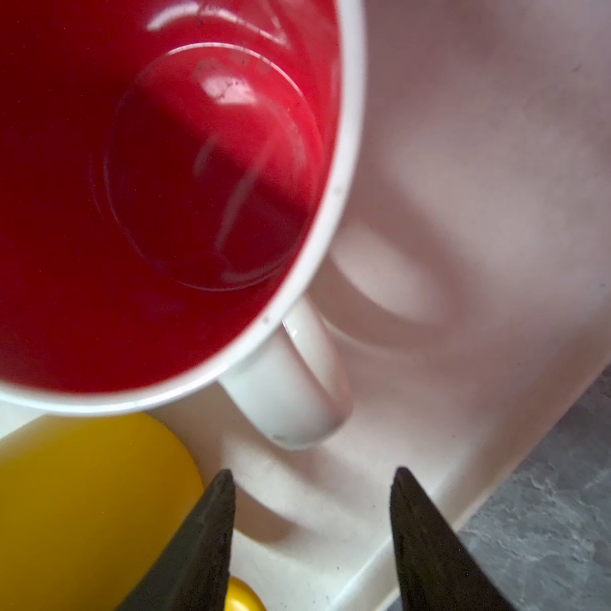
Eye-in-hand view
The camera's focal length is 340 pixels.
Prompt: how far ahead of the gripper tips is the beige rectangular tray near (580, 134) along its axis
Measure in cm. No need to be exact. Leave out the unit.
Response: 6

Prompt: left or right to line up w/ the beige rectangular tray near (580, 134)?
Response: right

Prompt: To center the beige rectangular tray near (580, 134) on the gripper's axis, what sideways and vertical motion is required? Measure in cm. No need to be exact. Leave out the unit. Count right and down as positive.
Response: 9, -8

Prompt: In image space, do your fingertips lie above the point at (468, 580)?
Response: yes

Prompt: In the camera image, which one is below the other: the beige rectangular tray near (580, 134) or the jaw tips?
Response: the jaw tips

